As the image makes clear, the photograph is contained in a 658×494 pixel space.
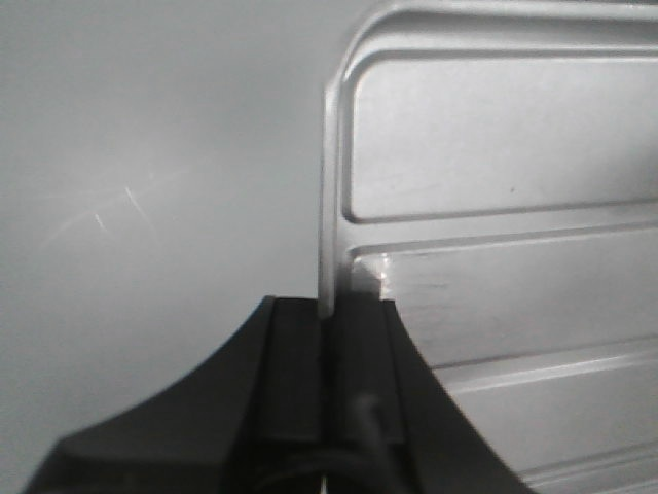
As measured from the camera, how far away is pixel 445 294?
0.145m

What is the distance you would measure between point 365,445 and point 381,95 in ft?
0.266

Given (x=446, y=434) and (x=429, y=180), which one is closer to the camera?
(x=446, y=434)

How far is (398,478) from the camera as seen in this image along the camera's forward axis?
0.069 m

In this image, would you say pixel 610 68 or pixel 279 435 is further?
pixel 610 68

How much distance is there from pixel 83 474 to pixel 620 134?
148mm

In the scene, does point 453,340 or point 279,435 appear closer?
point 279,435

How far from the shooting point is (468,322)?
150 mm

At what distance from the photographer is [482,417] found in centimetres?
15.9

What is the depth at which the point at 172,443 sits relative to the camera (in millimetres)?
61

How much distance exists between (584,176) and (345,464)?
10.9 cm

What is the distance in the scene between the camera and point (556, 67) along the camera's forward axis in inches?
5.20

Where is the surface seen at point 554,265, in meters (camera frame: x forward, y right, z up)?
(0.150, 0.070, -0.012)

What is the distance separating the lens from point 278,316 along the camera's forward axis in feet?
0.348

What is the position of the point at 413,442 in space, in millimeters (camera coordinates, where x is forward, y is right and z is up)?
(70, 13, -30)

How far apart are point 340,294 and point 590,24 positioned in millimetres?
91

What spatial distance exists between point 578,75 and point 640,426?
0.126 meters

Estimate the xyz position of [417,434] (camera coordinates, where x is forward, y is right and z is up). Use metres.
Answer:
(0.072, 0.014, -0.030)

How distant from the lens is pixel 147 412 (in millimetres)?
70

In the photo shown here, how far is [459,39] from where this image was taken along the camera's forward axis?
4.81 inches
